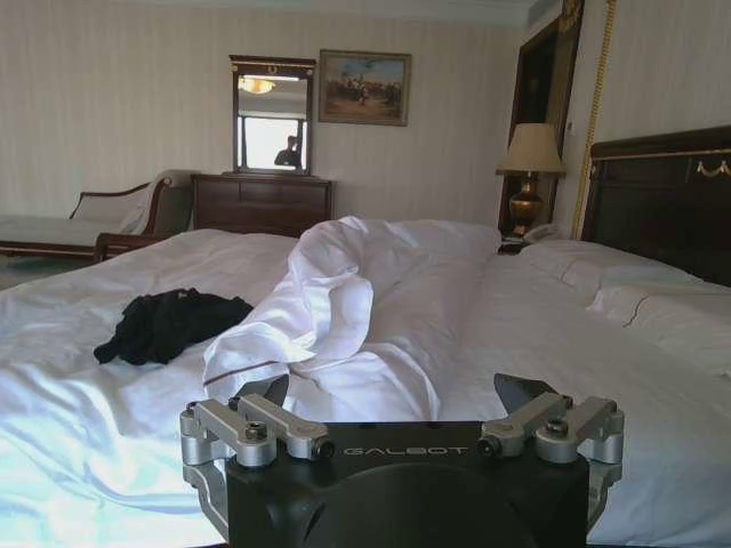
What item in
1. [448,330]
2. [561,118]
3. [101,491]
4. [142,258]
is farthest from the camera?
[561,118]

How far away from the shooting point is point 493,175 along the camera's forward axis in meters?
4.084

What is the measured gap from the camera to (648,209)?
6.405 feet

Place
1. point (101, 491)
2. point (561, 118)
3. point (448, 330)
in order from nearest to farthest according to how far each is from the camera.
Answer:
point (101, 491)
point (448, 330)
point (561, 118)

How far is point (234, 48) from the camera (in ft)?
12.546

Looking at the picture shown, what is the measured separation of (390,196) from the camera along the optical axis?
4.132 metres

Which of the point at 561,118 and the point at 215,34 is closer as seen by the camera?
the point at 561,118

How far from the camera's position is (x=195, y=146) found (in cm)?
401.1

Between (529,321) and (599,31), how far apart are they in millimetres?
2133

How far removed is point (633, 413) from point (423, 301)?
1.426 ft

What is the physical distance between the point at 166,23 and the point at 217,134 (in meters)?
0.971

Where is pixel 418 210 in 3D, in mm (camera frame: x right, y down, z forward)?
(471, -647, 4161)

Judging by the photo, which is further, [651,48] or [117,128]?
[117,128]

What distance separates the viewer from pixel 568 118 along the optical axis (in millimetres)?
2843

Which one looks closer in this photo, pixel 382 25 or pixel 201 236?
pixel 201 236

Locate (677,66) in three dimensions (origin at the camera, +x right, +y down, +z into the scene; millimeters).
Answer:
(1293, -893, 1862)

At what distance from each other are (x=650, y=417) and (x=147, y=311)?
3.104 ft

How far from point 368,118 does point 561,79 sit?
1634 mm

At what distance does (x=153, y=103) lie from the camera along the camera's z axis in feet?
12.863

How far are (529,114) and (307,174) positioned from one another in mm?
1973

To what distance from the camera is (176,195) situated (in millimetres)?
3597

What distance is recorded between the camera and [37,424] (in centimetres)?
64.3

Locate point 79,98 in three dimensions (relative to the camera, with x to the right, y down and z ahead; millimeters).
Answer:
(-2524, -1596, 3909)
